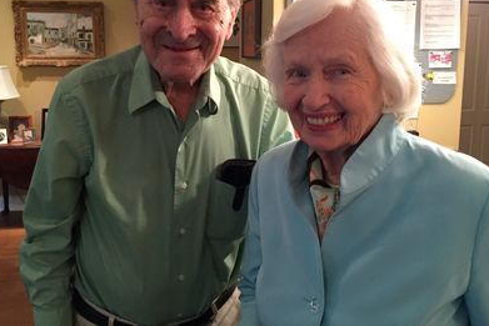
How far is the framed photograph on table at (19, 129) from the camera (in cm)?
406.2
